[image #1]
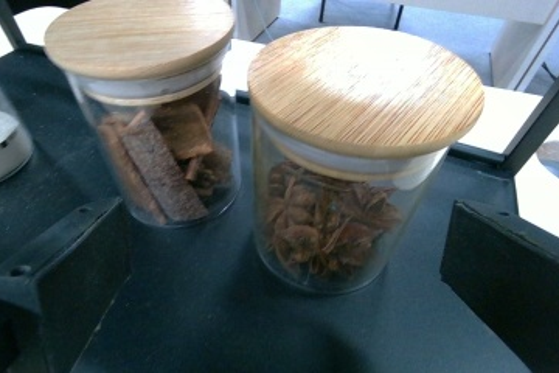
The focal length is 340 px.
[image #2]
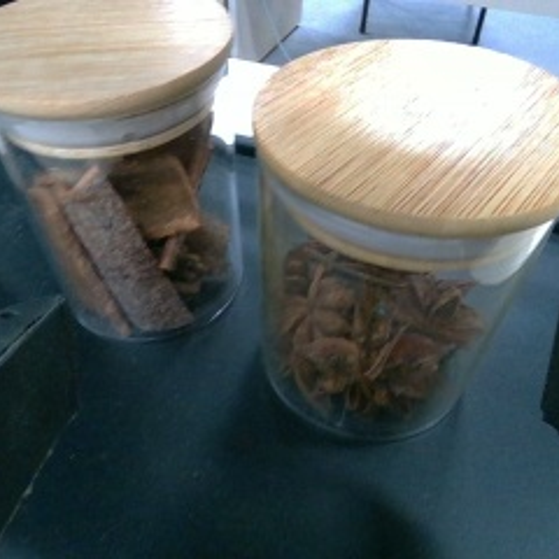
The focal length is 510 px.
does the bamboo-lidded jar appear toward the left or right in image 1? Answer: right
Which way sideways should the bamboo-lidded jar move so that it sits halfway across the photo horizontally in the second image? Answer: left
